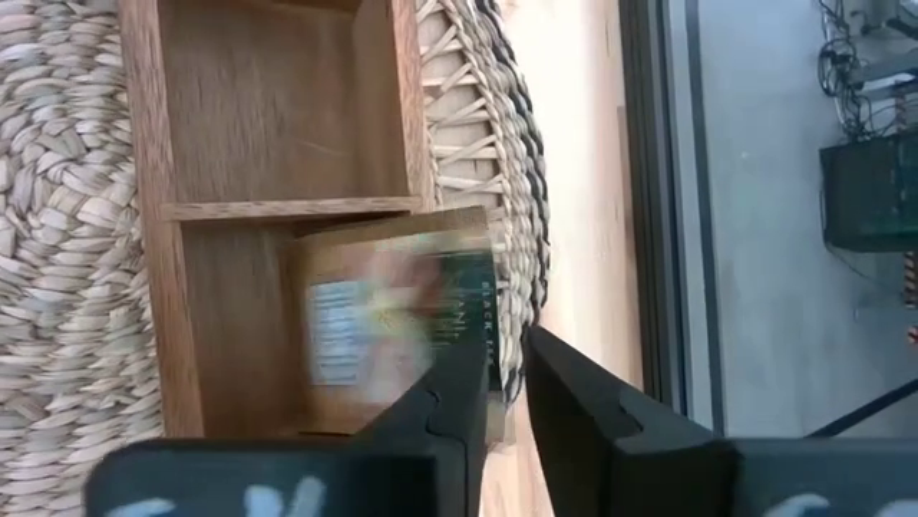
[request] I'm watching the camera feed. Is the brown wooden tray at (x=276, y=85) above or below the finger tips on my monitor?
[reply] above
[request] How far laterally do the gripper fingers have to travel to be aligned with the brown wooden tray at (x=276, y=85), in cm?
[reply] 7.6 centimeters to the left
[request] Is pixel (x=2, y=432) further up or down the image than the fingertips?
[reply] down
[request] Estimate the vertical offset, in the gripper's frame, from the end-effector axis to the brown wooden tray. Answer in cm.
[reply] 5.6 centimeters up
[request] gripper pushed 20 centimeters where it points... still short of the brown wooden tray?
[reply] nope
